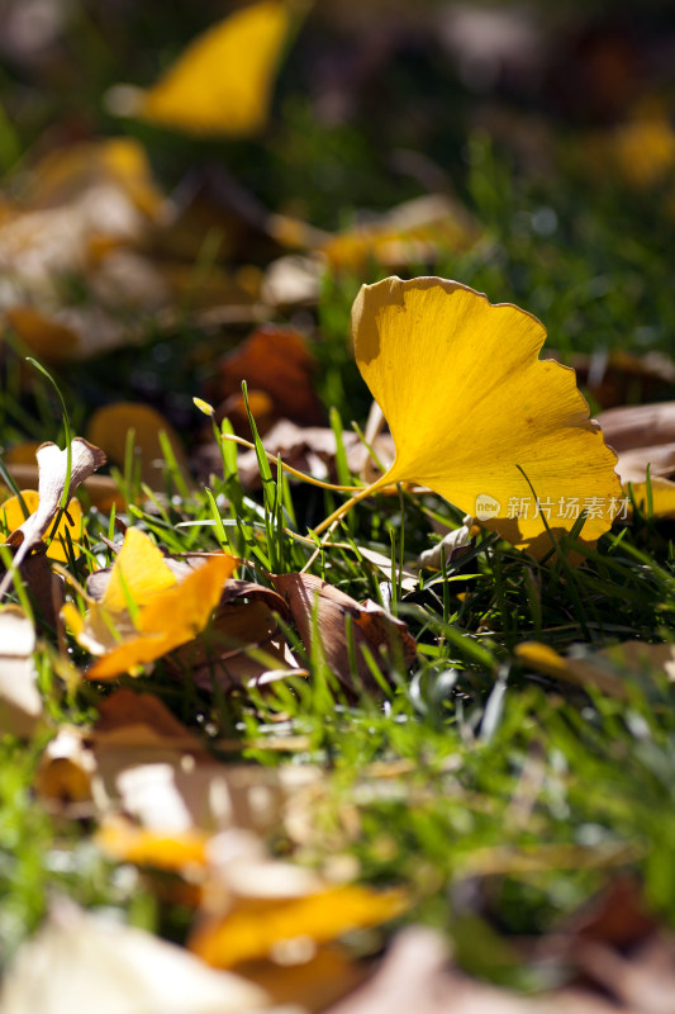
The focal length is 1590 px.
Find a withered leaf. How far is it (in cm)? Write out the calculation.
Location: (345, 628)
Edge pixels: (272, 578), (408, 666)
Size in pixels = sqrt((408 - 272)**2 + (666 - 578)**2) = 162 px
Actual size ~ 3.3 cm
Distance = focal length * actual size / size in pixels = 1590 * 3.3 / 162 = 32.4 cm
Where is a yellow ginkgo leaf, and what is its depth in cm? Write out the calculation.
Location: (484, 412)
Edge pixels: (367, 285), (598, 536)
Size in pixels = sqrt((598 - 367)**2 + (536 - 285)**2) = 341 px
Actual size ~ 6.8 cm
Distance = focal length * actual size / size in pixels = 1590 * 6.8 / 341 = 31.7 cm
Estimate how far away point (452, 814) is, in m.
0.275
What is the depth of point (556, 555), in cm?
33.8
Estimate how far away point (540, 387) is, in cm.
31.3
